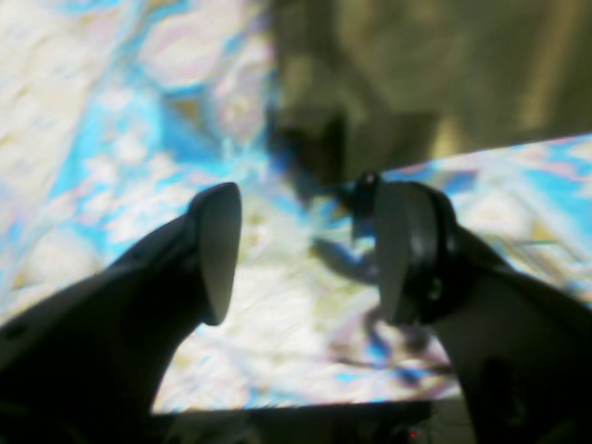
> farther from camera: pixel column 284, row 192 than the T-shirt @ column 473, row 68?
Yes.
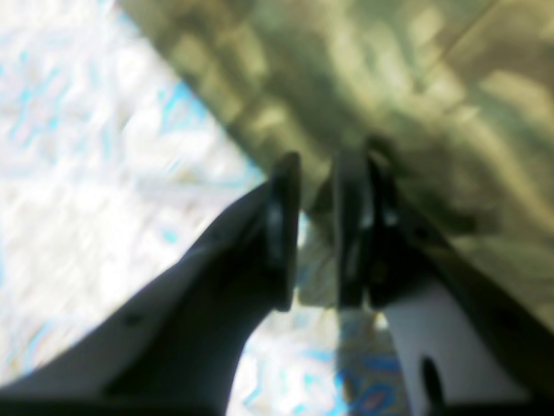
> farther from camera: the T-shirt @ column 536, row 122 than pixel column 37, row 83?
No.
